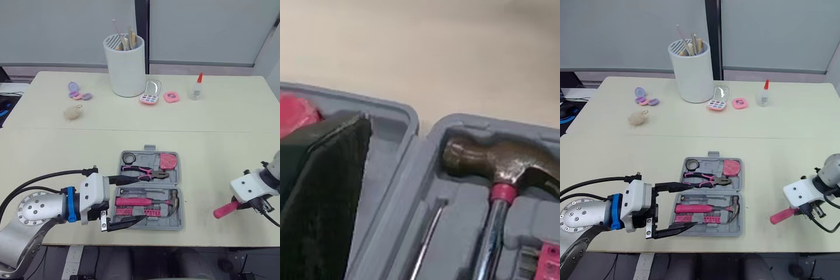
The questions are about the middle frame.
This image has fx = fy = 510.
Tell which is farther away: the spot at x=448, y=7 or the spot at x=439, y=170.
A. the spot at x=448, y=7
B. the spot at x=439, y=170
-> A
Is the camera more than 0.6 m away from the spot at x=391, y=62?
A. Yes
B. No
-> B
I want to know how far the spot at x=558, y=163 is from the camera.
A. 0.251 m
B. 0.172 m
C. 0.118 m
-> A
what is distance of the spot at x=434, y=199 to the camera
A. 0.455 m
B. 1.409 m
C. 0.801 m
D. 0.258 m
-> D
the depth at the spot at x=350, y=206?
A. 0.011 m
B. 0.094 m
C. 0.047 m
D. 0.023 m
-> B
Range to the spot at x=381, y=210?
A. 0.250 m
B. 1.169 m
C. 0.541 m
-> A
